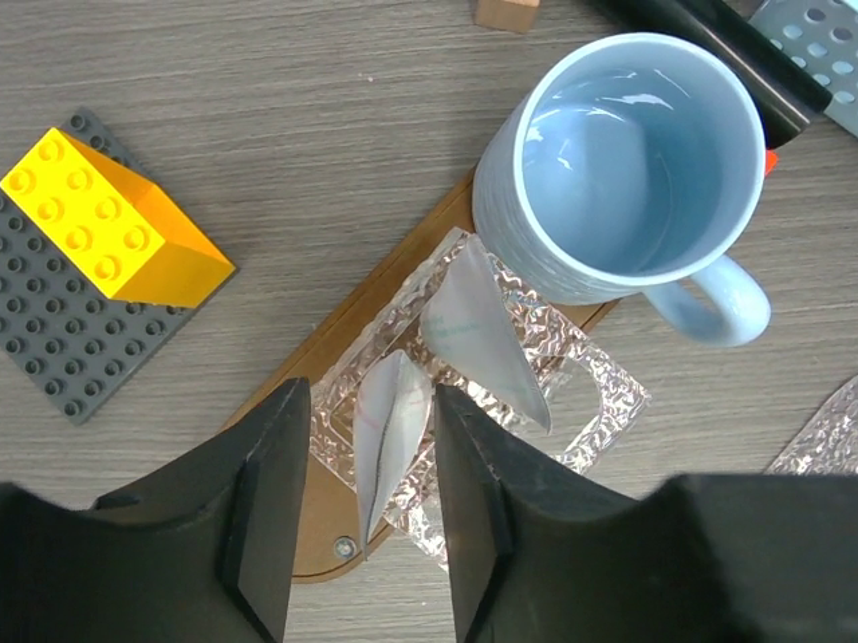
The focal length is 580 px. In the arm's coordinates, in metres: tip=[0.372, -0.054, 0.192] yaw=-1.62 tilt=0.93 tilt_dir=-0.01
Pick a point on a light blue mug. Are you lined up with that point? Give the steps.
Light blue mug: pixel (618, 177)
Spot straight below the gripper: (367, 394)
Offset right in the picture ≈ 0.115 m
Offset up in the picture ≈ 0.098 m
Picture right, in the arm's axes = (cos(yaw), sin(yaw)) = (cos(-1.62), sin(-1.62)) = (-0.049, -0.999)
Picture up, in the arm's axes = (-sin(yaw), cos(yaw)) = (0.999, -0.049)
Move = offset right × picture right + offset up × picture up = 0.115 × (-0.049, -0.999) + 0.098 × (0.999, -0.049) = (0.092, -0.120) m
Target = tip + move = (0.372, -0.054) + (0.092, -0.120) = (0.464, -0.174) m
Distance to move = √(0.092² + (-0.120)²) = 0.151 m
Lined up (within 0.02 m)? 0.151 ≥ 0.02, so no
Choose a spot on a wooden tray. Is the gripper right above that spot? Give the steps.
Wooden tray: pixel (330, 521)
Spot straight below the gripper: (367, 394)
Offset right in the picture ≈ -0.027 m
Offset up in the picture ≈ -0.075 m
Picture right, in the arm's axes = (cos(yaw), sin(yaw)) = (cos(-1.62), sin(-1.62)) = (-0.049, -0.999)
Picture up, in the arm's axes = (-sin(yaw), cos(yaw)) = (0.999, -0.049)
Move = offset right × picture right + offset up × picture up = -0.027 × (-0.049, -0.999) + (-0.075) × (0.999, -0.049) = (-0.074, 0.031) m
Target = tip + move = (0.372, -0.054) + (-0.074, 0.031) = (0.298, -0.023) m
Distance to move = √((-0.074)² + 0.031²) = 0.080 m
Lined up (within 0.02 m)? 0.080 ≥ 0.02, so no
